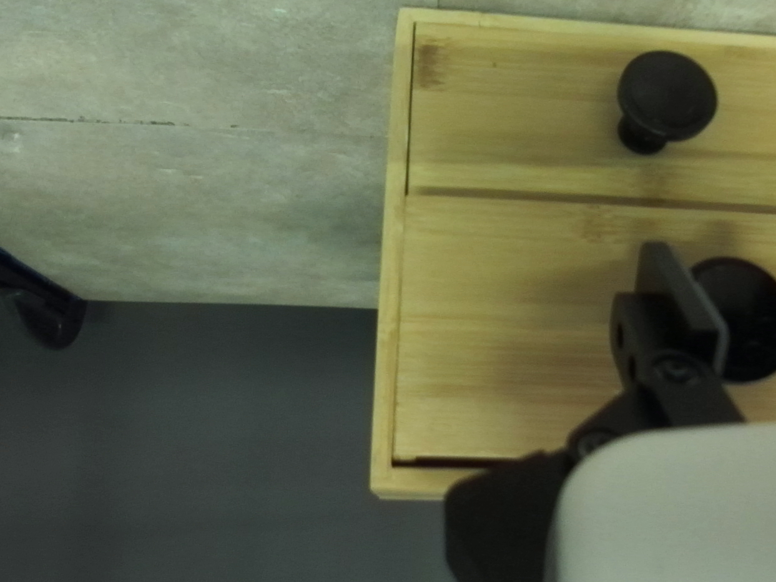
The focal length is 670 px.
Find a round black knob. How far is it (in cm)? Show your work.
Location: (668, 88)
Opposite edges: (618, 102), (717, 102)
Apparent size = 717 - 618 = 99 px
True size ≈ 3.0 cm
Depth = focal length * true size / apparent size = 670 * 3.0 / 99 = 20.3 cm
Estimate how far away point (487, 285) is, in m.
0.185
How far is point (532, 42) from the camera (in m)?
0.233
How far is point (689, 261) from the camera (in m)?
0.191
